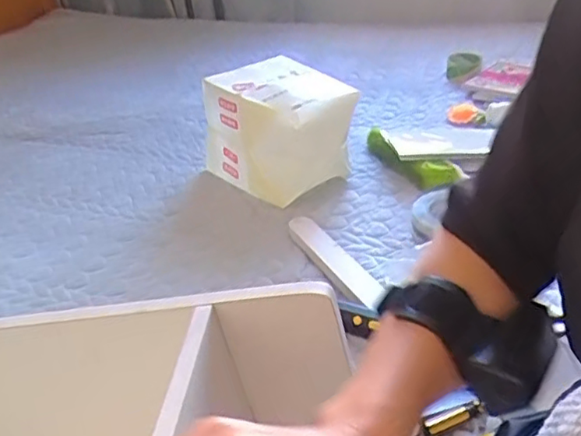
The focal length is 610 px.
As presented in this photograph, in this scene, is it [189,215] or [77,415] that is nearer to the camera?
[77,415]

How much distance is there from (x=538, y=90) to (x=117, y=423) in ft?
1.258

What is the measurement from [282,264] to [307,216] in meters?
0.125

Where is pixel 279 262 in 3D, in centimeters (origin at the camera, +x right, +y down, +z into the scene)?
(-1.6, 6.5, 88.2)

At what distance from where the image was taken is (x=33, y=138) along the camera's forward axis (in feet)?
4.190

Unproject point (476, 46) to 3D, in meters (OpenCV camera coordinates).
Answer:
(0.466, -0.430, 1.532)

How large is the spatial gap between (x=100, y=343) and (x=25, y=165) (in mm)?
865

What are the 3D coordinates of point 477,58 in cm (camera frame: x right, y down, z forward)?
(45.4, -38.8, 148.3)

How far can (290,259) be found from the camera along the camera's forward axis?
0.886 meters

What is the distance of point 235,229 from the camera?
97.6cm

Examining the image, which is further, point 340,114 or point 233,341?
point 340,114

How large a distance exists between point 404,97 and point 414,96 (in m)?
0.028

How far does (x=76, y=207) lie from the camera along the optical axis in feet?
3.437

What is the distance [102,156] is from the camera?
1.196 m

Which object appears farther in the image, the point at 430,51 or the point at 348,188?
the point at 430,51

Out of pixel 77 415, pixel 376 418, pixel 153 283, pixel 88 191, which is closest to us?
pixel 376 418

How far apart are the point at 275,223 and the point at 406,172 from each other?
0.279 m

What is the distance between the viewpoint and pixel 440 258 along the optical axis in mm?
376

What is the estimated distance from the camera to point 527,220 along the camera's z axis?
13.55 inches

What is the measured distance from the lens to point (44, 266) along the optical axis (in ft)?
3.012

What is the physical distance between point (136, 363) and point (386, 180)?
2.335 feet

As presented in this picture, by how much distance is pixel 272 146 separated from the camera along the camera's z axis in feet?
3.161

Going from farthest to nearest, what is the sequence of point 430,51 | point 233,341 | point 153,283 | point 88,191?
point 430,51
point 88,191
point 153,283
point 233,341
